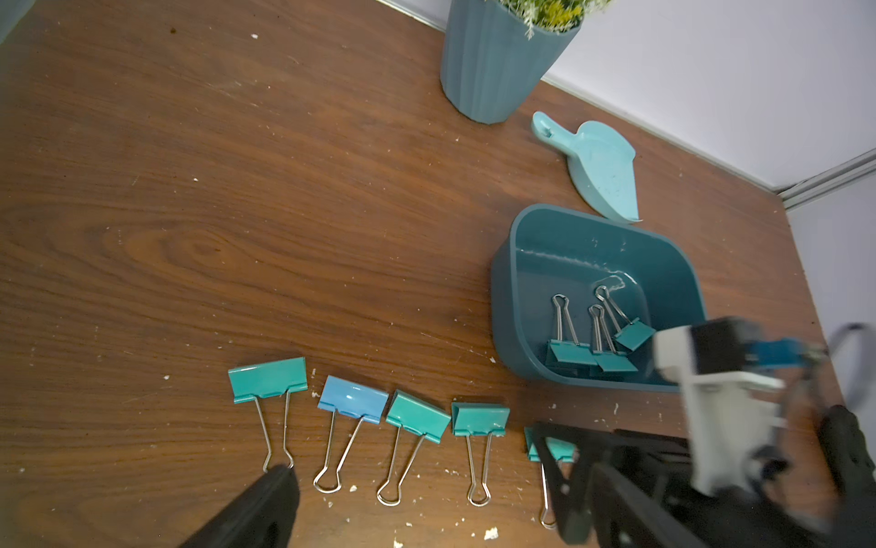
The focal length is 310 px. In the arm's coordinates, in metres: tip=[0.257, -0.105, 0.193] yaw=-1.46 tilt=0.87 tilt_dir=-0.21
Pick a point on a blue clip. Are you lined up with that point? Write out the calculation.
Blue clip: pixel (348, 398)
Where the gripper would land if it went straight down: (361, 430)
Error right in the picture: about -0.014 m
Error up in the picture: about 0.024 m
Picture right, in the arm's axes = (cos(yaw), sin(yaw)) = (cos(-1.46), sin(-1.46)) = (0.111, -0.994)
Picture up, in the arm's axes = (-sin(yaw), cos(yaw)) = (0.994, 0.111)
Move = error right * picture right + error up * picture up = -0.014 * (0.111, -0.994) + 0.024 * (0.994, 0.111) = (0.022, 0.017) m
Goal = tip + move = (0.257, -0.105) + (0.022, 0.017) = (0.279, -0.088) m
Length of the move = sqrt(0.022^2 + 0.017^2) = 0.028 m
Lined up (within 0.02 m)? 0.028 >= 0.02, so no
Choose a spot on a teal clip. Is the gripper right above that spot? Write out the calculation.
Teal clip: pixel (412, 415)
Where the gripper would land if it went straight down: (361, 430)
Error right in the picture: about 0.039 m
Error up in the picture: about 0.011 m
Picture right, in the arm's axes = (cos(yaw), sin(yaw)) = (cos(-1.46), sin(-1.46)) = (0.111, -0.994)
Picture up, in the arm's axes = (-sin(yaw), cos(yaw)) = (0.994, 0.111)
Move = error right * picture right + error up * picture up = 0.039 * (0.111, -0.994) + 0.011 * (0.994, 0.111) = (0.015, -0.038) m
Goal = tip + move = (0.257, -0.105) + (0.015, -0.038) = (0.272, -0.143) m
Length of the move = sqrt(0.015^2 + (-0.038)^2) = 0.041 m
Lined up (within 0.02 m)? 0.041 >= 0.02, so no
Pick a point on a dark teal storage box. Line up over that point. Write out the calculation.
Dark teal storage box: pixel (564, 252)
Where the gripper would land if it went straight down: (361, 430)
Error right in the picture: about 0.222 m
Error up in the picture: about 0.181 m
Picture right, in the arm's axes = (cos(yaw), sin(yaw)) = (cos(-1.46), sin(-1.46)) = (0.111, -0.994)
Picture up, in the arm's axes = (-sin(yaw), cos(yaw)) = (0.994, 0.111)
Move = error right * picture right + error up * picture up = 0.222 * (0.111, -0.994) + 0.181 * (0.994, 0.111) = (0.205, -0.201) m
Goal = tip + move = (0.257, -0.105) + (0.205, -0.201) = (0.462, -0.306) m
Length of the move = sqrt(0.205^2 + (-0.201)^2) = 0.287 m
Lined up already (within 0.02 m)? 0.287 >= 0.02, so no
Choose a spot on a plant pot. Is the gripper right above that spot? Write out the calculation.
Plant pot: pixel (494, 63)
Where the gripper would land if it went straight down: (361, 430)
Error right in the picture: about 0.101 m
Error up in the picture: about 0.336 m
Picture right, in the arm's axes = (cos(yaw), sin(yaw)) = (cos(-1.46), sin(-1.46)) = (0.111, -0.994)
Picture up, in the arm's axes = (-sin(yaw), cos(yaw)) = (0.994, 0.111)
Move = error right * picture right + error up * picture up = 0.101 * (0.111, -0.994) + 0.336 * (0.994, 0.111) = (0.345, -0.063) m
Goal = tip + move = (0.257, -0.105) + (0.345, -0.063) = (0.602, -0.168) m
Length of the move = sqrt(0.345^2 + (-0.063)^2) = 0.351 m
Lined up (within 0.02 m)? 0.351 >= 0.02, so no
